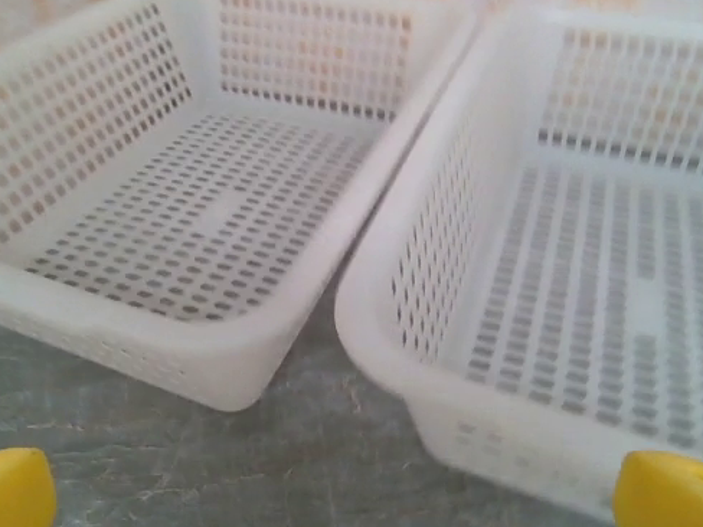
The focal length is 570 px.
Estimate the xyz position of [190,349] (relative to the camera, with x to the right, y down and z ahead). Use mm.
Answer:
(-52, 28, 179)

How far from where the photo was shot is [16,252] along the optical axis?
0.34 metres

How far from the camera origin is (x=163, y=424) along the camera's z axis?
27.2cm

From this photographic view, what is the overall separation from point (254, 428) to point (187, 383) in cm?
4.4

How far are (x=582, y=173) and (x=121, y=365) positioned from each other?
0.34 metres

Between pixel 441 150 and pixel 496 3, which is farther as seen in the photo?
pixel 496 3

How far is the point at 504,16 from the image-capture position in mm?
389

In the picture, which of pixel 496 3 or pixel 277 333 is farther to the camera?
pixel 496 3

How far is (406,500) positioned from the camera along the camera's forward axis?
247mm

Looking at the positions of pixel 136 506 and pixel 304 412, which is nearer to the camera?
pixel 136 506

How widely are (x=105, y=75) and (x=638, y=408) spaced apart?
1.310 feet

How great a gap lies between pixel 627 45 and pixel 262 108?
28.2cm

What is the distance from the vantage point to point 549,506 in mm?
247

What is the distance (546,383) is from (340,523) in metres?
0.12

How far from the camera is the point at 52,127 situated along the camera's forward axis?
0.37m

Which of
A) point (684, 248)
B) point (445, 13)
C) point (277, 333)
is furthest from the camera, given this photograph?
point (445, 13)

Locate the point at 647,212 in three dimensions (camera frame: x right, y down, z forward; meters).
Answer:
(0.200, -0.034, 0.390)

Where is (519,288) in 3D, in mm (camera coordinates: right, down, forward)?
(97, 15, 335)

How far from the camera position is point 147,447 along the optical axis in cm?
26.3

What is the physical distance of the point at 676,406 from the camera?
0.909ft

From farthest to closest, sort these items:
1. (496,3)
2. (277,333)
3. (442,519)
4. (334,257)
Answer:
(496,3) > (442,519) > (334,257) > (277,333)

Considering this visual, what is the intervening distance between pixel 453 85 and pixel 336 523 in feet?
0.75

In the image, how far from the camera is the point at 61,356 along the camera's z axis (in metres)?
0.30
